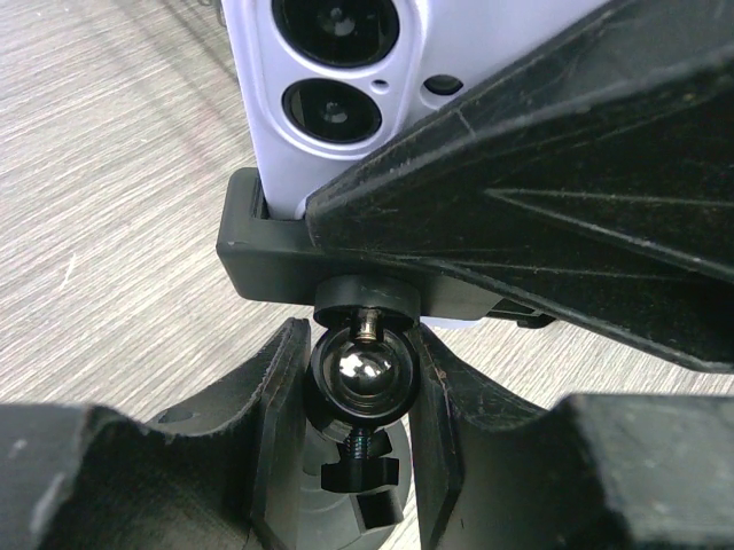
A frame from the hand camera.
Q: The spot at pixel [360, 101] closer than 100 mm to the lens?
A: Yes
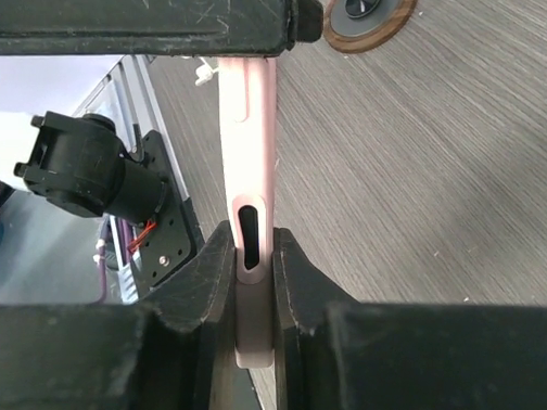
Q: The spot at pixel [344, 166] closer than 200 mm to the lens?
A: No
